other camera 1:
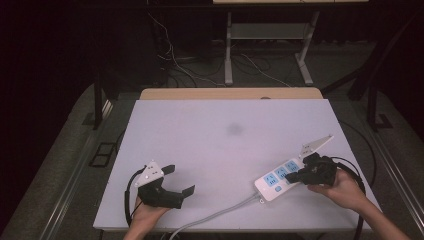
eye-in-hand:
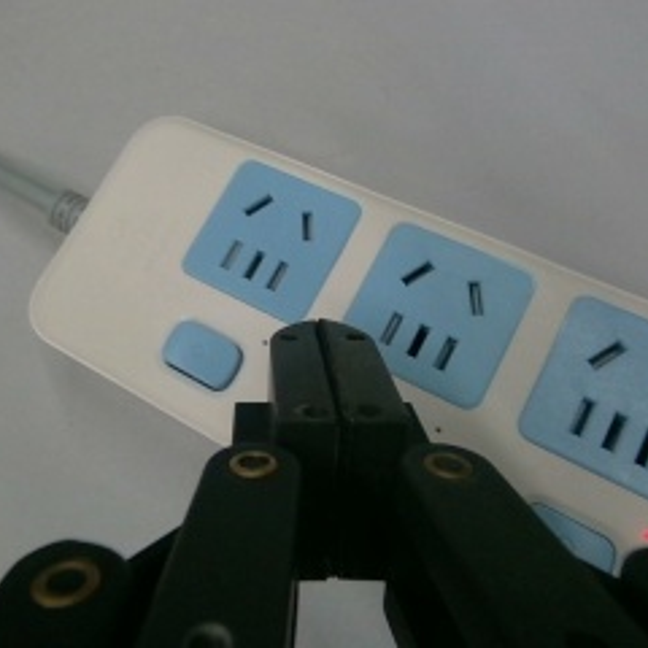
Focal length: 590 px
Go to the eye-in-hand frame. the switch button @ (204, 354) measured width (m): 0.012
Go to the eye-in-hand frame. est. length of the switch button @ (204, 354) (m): 0.019
